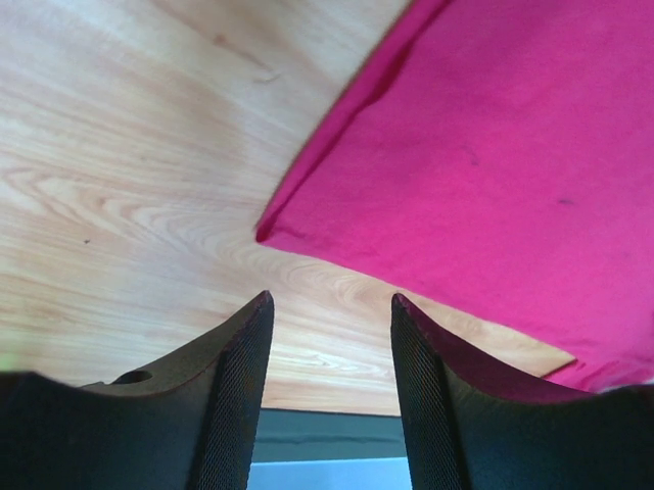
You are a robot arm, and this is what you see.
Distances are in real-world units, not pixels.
The segment joining pixel (604, 266) and pixel (50, 257) has a length of 0.356 meters.
Relative to the camera, pixel (332, 90) sits at a depth of 0.148 meters.
The distance of pixel (602, 217) from pixel (574, 96) is about 0.110 meters.
The depth of pixel (50, 257) is 0.174 meters.
Relative to the camera, pixel (602, 217) sits at a depth of 0.251 meters.
Of pixel (574, 96) and pixel (604, 266), the one sitting further away is pixel (604, 266).
In the real scene, pixel (331, 163) and pixel (450, 309) are separated by 0.173 meters, point to point.
